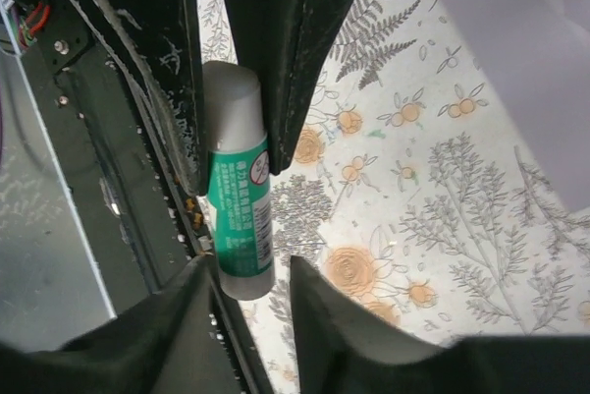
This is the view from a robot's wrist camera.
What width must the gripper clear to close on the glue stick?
17 mm

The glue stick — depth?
112 mm

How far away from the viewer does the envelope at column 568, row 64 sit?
258 mm

